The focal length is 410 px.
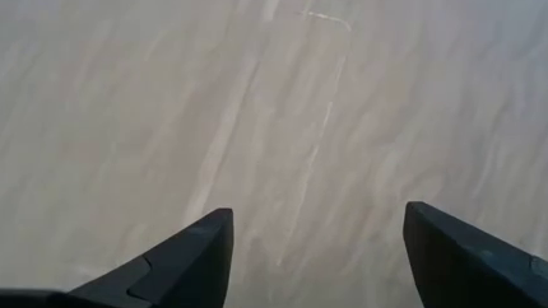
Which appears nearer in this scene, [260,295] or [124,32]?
[260,295]

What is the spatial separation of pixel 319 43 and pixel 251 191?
62mm

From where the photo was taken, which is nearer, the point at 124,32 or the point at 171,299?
the point at 171,299

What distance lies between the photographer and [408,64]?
15.3 centimetres

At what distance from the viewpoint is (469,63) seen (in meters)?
0.15

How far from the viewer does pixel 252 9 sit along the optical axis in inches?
6.51

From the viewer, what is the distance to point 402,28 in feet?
0.52

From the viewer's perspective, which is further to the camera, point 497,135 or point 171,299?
point 497,135

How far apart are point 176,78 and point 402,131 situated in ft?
0.28

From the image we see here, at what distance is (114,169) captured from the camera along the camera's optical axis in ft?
0.49

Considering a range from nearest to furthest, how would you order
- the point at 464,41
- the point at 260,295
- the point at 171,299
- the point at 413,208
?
the point at 171,299
the point at 413,208
the point at 260,295
the point at 464,41

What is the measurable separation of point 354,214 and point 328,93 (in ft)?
0.15

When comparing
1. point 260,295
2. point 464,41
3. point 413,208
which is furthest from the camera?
point 464,41

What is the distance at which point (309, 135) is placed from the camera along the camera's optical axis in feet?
0.48

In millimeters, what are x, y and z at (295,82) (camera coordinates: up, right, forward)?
(27, 8, 154)

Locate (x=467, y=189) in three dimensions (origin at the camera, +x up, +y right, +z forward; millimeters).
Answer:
(-12, 64, 137)

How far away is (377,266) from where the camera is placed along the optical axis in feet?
0.43

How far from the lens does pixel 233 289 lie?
0.438ft

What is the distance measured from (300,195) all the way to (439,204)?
4.6 centimetres

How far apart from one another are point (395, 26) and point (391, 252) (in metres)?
0.09

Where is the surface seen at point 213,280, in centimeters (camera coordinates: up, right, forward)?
(-2.6, -1.2, 8.5)

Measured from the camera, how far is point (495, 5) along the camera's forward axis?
0.516 feet
